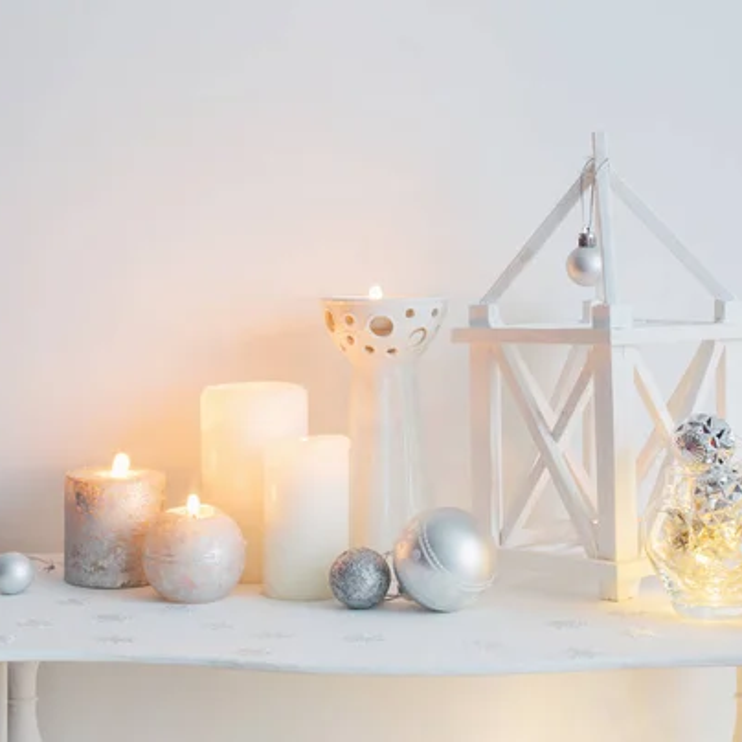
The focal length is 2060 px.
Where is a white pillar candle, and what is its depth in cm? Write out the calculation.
Position in the image: (245, 450)
Opposite edges: (243, 581), (254, 382)
Span in pixels = √((254 - 243)² + (581 - 382)²) = 199 px
Real span ≈ 15.4 cm
Depth = focal length · real span / span in pixels = 2060 · 15.4 / 199 = 159.4 cm
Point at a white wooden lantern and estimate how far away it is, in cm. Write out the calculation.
Position in the image: (594, 399)
Opposite edges: (553, 568), (605, 138)
Span in pixels = √((605 - 553)² + (568 - 138)²) = 433 px
Real span ≈ 32.9 cm
Depth = focal length · real span / span in pixels = 2060 · 32.9 / 433 = 156.5 cm
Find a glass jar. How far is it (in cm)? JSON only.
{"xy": [719, 535], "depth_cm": 149.0}
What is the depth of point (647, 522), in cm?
153.7
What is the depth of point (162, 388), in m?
1.714
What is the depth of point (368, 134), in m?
1.712
